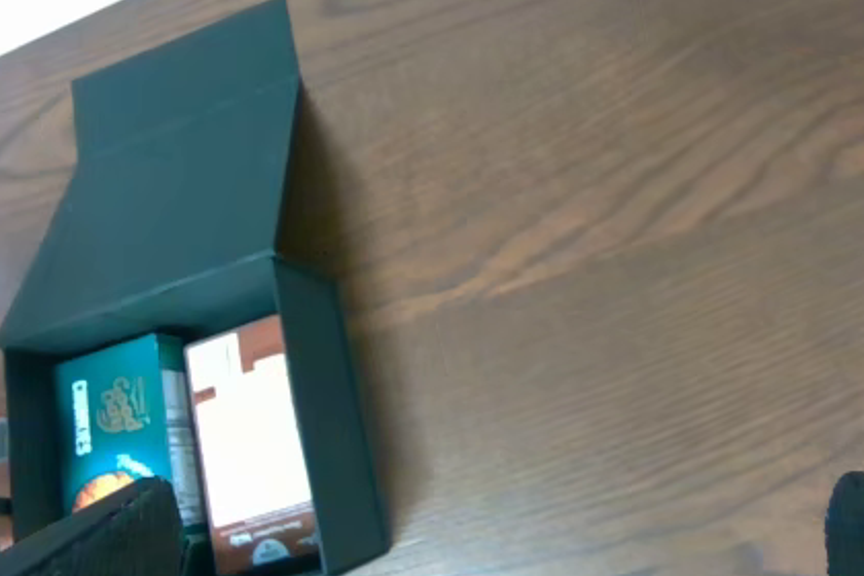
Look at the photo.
With respect to the fingers, the lid is located on the left.
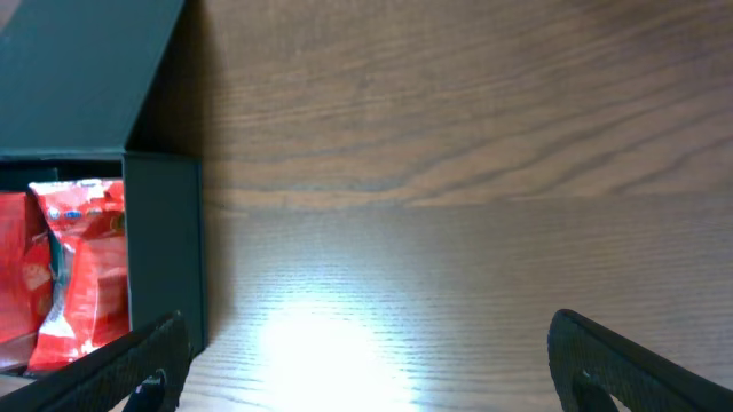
With respect to the fingers, the lid is located on the left.
